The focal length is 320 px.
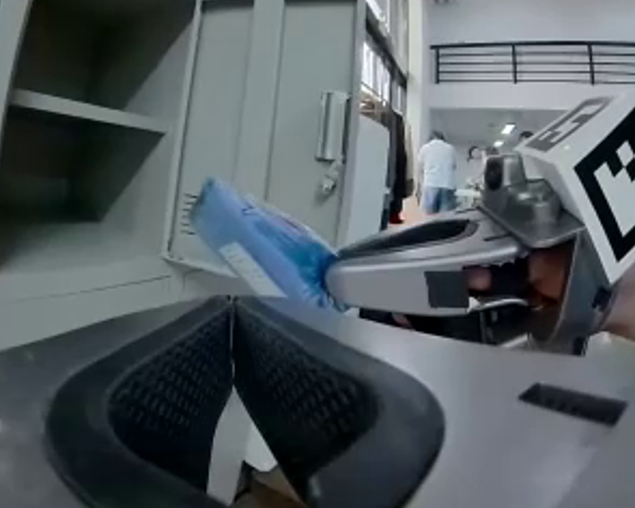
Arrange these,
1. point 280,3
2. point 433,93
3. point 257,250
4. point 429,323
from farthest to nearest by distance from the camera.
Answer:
point 433,93, point 280,3, point 429,323, point 257,250

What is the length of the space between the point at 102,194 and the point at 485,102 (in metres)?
7.071

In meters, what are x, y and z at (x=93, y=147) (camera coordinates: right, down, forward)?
(-0.471, -0.203, 0.555)

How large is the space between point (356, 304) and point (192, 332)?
0.397 feet

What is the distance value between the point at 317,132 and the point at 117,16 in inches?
19.55

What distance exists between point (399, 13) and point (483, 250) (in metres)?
6.593

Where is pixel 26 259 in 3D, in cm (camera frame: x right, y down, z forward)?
(-35.0, 3.5, 31.3)

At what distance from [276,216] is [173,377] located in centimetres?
12.4

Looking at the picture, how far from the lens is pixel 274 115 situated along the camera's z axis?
0.399 meters

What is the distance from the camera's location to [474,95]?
5914 mm

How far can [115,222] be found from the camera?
0.544 meters

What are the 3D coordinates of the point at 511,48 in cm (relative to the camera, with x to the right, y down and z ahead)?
(411.1, -361.8, 546.5)

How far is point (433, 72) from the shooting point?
6.083 meters

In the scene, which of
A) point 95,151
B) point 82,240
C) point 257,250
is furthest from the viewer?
point 95,151

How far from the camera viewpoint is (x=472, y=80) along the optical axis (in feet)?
19.316

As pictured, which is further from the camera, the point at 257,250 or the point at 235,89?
the point at 235,89

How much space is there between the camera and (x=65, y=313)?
33.6 cm

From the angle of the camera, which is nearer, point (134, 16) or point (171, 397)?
point (171, 397)

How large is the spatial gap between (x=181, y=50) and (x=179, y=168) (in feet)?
0.664

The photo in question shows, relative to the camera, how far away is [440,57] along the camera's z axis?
5.957 meters

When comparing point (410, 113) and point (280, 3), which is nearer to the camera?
point (280, 3)

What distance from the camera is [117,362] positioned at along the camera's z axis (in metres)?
0.065

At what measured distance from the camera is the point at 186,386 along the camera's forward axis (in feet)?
0.280
